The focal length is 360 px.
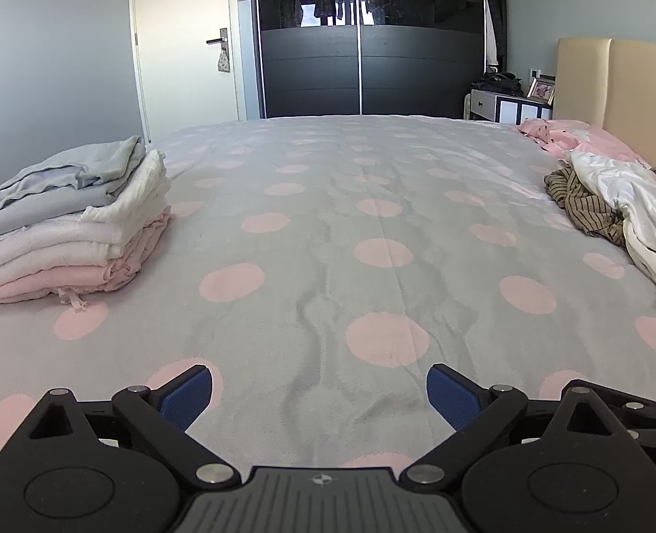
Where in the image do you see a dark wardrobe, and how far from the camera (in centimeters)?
(367, 40), 214.8 centimeters

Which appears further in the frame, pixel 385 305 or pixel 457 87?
pixel 457 87

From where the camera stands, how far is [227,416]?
24.0 centimetres

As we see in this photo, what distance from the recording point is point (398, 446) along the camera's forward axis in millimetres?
216

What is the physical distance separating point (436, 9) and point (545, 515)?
278.5 centimetres

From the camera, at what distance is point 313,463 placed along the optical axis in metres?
0.206

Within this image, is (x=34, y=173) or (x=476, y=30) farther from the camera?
(x=476, y=30)

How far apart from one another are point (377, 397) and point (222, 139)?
1132 mm

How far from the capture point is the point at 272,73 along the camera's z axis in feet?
7.594

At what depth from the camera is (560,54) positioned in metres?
1.318

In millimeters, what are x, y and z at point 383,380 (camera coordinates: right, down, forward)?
(43, 88, 268)

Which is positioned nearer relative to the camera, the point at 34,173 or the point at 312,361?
the point at 312,361

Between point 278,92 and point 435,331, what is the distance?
2.505 meters

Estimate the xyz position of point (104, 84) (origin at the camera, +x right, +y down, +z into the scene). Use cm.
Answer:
(-150.8, -126.4, 186.4)

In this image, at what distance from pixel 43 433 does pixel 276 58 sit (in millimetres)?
2698

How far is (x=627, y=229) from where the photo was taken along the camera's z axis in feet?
1.414

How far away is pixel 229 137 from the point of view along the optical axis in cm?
117.6

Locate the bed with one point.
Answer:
[319, 250]

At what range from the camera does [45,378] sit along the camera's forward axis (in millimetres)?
257
